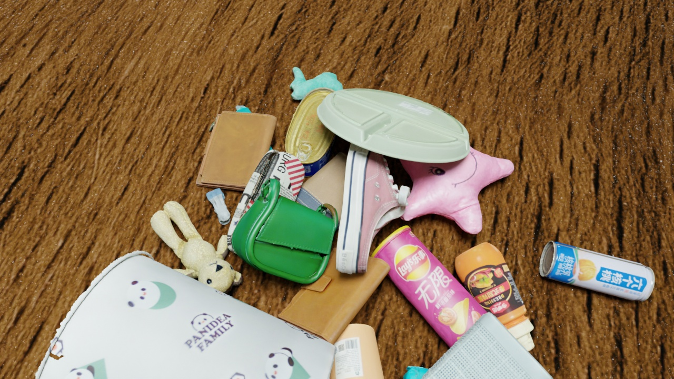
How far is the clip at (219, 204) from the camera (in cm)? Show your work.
Edge pixels: (212, 190), (228, 223)
Real size: about 5.6 cm
Size in pixels = sqrt((228 - 212)^2 + (223 - 190)^2) = 37 px
Focal length: about 480 px
Depth = focal length * real size / size in pixels = 480 * 5.6 / 37 = 72.6 cm
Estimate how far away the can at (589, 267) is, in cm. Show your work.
Edge pixels: (540, 257), (653, 286)
Real size: about 16.3 cm
Size in pixels = sqrt((653 - 540)^2 + (286 - 257)^2) = 117 px
Depth = focal length * real size / size in pixels = 480 * 16.3 / 117 = 66.9 cm
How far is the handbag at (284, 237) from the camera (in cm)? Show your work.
Edge pixels: (240, 219), (328, 261)
Real size: about 13.1 cm
Size in pixels = sqrt((328 - 240)^2 + (261 - 219)^2) = 98 px
Depth = focal length * real size / size in pixels = 480 * 13.1 / 98 = 64.2 cm
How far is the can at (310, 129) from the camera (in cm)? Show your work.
Edge pixels: (328, 89), (306, 176)
Real size: about 14.5 cm
Size in pixels = sqrt((328 - 306)^2 + (176 - 89)^2) = 90 px
Depth = focal length * real size / size in pixels = 480 * 14.5 / 90 = 77.3 cm
